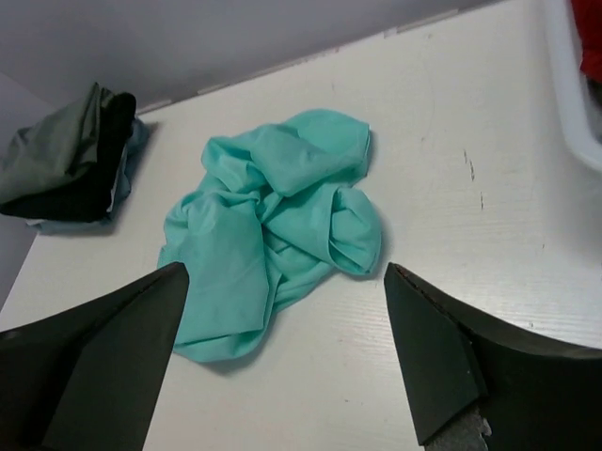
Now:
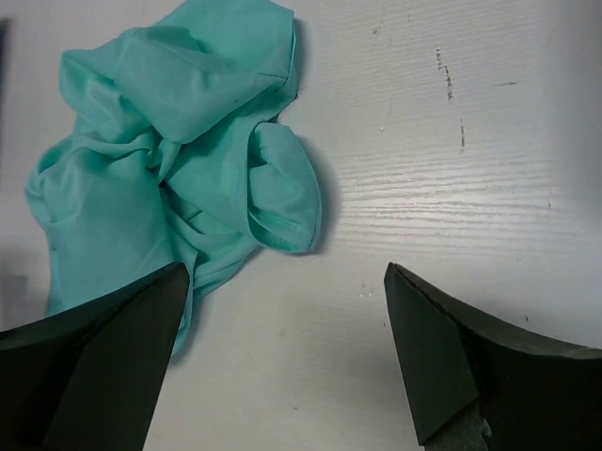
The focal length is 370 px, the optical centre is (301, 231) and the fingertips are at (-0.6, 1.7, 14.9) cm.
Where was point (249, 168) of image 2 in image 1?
[332, 212]
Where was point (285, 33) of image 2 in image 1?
[363, 135]
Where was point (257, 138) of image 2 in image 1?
[339, 195]
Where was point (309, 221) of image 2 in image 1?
[372, 249]
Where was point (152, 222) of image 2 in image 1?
[257, 244]
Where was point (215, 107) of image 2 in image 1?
[313, 172]
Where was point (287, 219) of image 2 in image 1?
[356, 247]
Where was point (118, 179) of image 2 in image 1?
[239, 213]
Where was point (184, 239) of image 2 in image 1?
[273, 262]
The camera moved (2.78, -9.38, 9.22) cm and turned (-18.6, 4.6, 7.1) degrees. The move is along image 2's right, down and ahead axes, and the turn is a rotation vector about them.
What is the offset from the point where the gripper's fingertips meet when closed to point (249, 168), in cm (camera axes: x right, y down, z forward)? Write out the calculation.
In image 1: (332, 212)
Lens distortion: small
With the camera's turn undone = (332, 212) rotated by (18.6, -4.6, -7.1) degrees = (293, 83)
Disparity in y = 83 - 168 = -85 px
Pixels from centre = 83 - 231 = -148 px
Depth = (focal length * move down - pixels from centre * move ahead) / disparity = (370 * (-9.38) - (-148) * 9.22) / (-85) = (-3470.6 - (-1364.56)) / (-85) = -2106.04 / (-85) = 24.8 cm
Right of the camera = (x - centre x) * depth / focal length = (249 - 301) * 24.8 / 370 = -3.5 cm
Down from the camera = (y - centre y) * depth / focal length = (168 - 231) * 24.8 / 370 = -4.2 cm
Offset = (right, down, depth) - fingertips = (-3.5, -4.2, 24.8) - (-0.6, 1.7, 14.9) = (-2.9, -5.9, 9.9) cm
Between the fingers? no
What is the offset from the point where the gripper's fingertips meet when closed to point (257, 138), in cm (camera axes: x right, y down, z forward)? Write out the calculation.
In image 1: (339, 195)
Lens distortion: small
With the camera's turn undone = (339, 195) rotated by (18.6, -4.6, -7.1) degrees = (298, 63)
Disparity in y = 63 - 138 = -75 px
Pixels from centre = 63 - 231 = -168 px
Depth = (focal length * move down - pixels from centre * move ahead) / disparity = (370 * (-9.38) - (-168) * 9.22) / (-75) = (-3470.6 - (-1548.96)) / (-75) = -1921.64 / (-75) = 25.6 cm
Right of the camera = (x - centre x) * depth / focal length = (257 - 301) * 25.6 / 370 = -3.0 cm
Down from the camera = (y - centre y) * depth / focal length = (138 - 231) * 25.6 / 370 = -6.4 cm
Offset = (right, down, depth) - fingertips = (-3.0, -6.4, 25.6) - (-0.6, 1.7, 14.9) = (-2.4, -8.1, 10.7) cm
Between the fingers? no
